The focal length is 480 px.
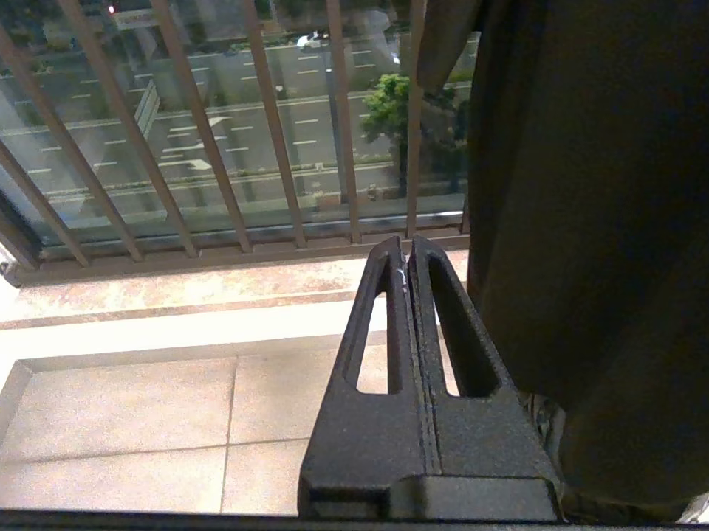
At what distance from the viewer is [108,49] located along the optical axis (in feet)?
2.66

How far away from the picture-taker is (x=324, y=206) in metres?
1.09

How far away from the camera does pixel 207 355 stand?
52.69 inches

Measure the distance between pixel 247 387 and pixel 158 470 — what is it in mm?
283

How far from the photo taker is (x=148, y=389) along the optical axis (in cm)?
131.5

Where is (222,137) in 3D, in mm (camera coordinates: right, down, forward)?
(-252, -247, 940)

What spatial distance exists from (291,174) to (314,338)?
1.603 ft

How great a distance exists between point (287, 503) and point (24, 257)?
0.83m

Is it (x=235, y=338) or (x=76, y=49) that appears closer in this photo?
(x=76, y=49)

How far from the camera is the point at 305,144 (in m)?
0.96

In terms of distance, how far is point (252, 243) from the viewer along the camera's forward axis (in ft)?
3.80

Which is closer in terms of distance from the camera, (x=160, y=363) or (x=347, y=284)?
(x=347, y=284)

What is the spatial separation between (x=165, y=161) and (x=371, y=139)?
0.42 meters

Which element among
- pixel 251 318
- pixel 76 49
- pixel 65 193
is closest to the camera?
pixel 76 49

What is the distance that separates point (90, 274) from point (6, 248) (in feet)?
0.58

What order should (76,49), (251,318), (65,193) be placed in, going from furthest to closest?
(251,318) > (65,193) > (76,49)

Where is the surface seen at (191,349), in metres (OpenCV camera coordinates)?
(-0.439, 0.227, 1.318)

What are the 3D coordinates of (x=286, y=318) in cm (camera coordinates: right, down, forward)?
(-17.0, 13.6, 123.8)

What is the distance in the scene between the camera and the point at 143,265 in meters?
1.16

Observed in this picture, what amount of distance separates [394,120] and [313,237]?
35.8 centimetres

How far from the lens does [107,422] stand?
1.26 metres

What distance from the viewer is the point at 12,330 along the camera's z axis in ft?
4.02

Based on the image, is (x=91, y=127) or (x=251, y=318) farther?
(x=251, y=318)
